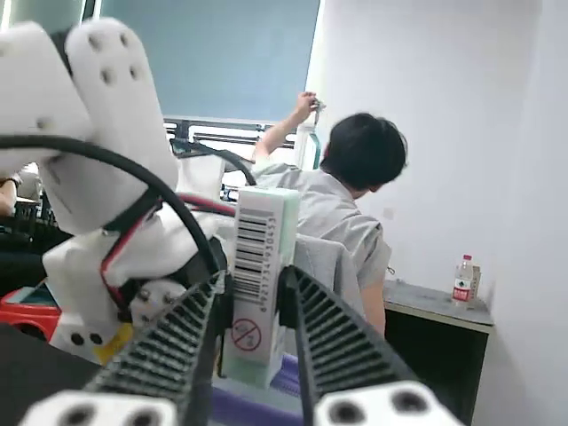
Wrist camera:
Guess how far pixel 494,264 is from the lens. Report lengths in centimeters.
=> Looking through the camera, pixel 494,264 is about 163 centimeters away.
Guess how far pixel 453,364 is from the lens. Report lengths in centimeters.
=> Looking through the camera, pixel 453,364 is about 150 centimeters away.
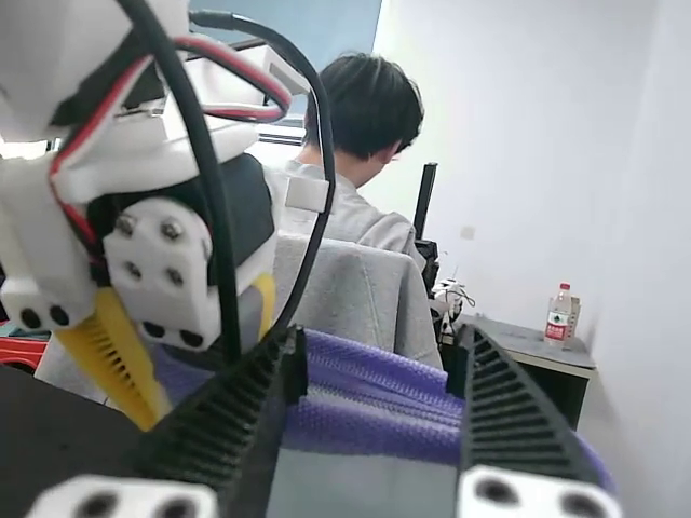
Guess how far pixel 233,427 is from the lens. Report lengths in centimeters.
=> Looking through the camera, pixel 233,427 is about 9 centimeters away.
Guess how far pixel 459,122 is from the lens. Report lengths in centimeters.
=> Looking through the camera, pixel 459,122 is about 180 centimeters away.
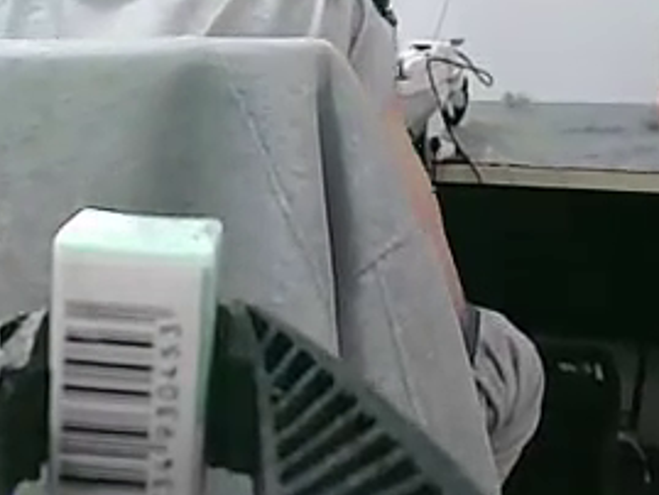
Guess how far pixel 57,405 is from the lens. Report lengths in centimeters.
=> Looking through the camera, pixel 57,405 is about 12 centimeters away.
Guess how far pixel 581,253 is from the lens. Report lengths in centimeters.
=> Looking through the camera, pixel 581,253 is about 165 centimeters away.
